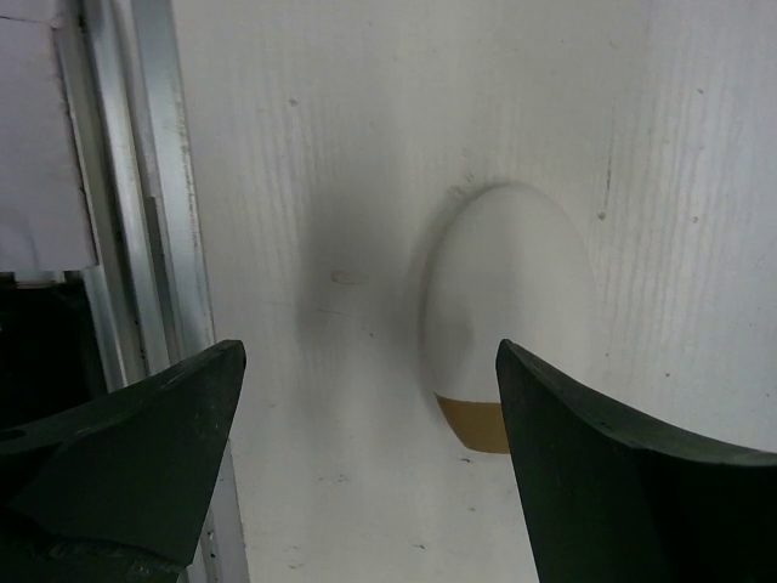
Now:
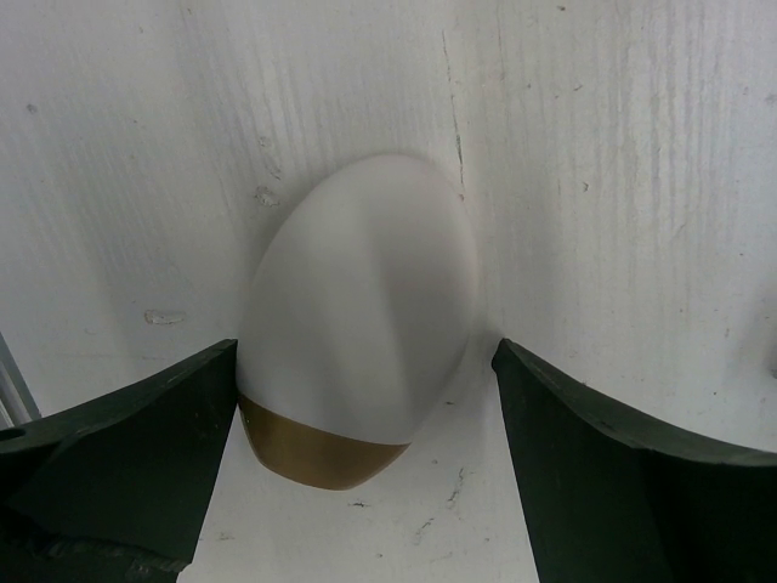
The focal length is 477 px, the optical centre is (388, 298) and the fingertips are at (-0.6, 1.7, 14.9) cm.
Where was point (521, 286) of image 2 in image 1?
[634, 289]
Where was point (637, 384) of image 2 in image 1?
[709, 380]
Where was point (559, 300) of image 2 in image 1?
[660, 304]
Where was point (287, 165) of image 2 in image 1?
[478, 172]
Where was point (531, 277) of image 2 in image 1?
[642, 284]
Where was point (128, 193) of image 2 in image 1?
[349, 177]
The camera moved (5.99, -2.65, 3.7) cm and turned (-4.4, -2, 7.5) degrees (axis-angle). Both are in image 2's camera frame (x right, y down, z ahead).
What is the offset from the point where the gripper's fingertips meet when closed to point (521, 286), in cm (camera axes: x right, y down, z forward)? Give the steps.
In image 1: (634, 289)
Lens distortion: small
With the camera's turn undone = (634, 289) rotated by (4.4, 2, -7.5) degrees = (651, 218)
Shift in x = 651 − 521 = 130 px
Pixels from centre = 651 − 388 = 263 px
Depth = (focal length × move right − pixels from centre × move ahead) ÷ shift = (477 × 5.99 − 263 × 3.7) ÷ 130 = (2857.23 − 973.1) ÷ 130 = 1884.13 ÷ 130 = 14.5 cm
Right of the camera = (x − centre x) × depth ÷ focal length = (521 − 388) × 14.5 ÷ 477 = 4.0 cm
Down from the camera = (y − centre y) × depth ÷ focal length = (286 − 298) × 14.5 ÷ 477 = -0.4 cm
Offset = (right, down, depth) − fingertips = (4.0, -0.4, 14.5) − (-0.6, 1.7, 14.9) = (4.6, -2.1, -0.4) cm
Between the fingers? maybe
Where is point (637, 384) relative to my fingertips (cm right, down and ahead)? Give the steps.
In image 1: (709, 380)
Lens distortion: small
With the camera's turn undone = (709, 380) rotated by (4.4, 2, -7.5) degrees = (737, 300)
Shift in x = 737 − 637 = 100 px
Pixels from centre = 737 − 388 = 349 px
Depth = (focal length × move right − pixels from centre × move ahead) ÷ shift = (477 × 5.99 − 349 × 3.7) ÷ 100 = (2857.23 − 1291.3) ÷ 100 = 1565.93 ÷ 100 = 15.7 cm
Right of the camera = (x − centre x) × depth ÷ focal length = (637 − 388) × 15.7 ÷ 477 = 8.2 cm
Down from the camera = (y − centre y) × depth ÷ focal length = (384 − 298) × 15.7 ÷ 477 = 2.8 cm
Offset = (right, down, depth) − fingertips = (8.2, 2.8, 15.7) − (-0.6, 1.7, 14.9) = (8.8, 1.1, 0.8) cm
Between the fingers? no
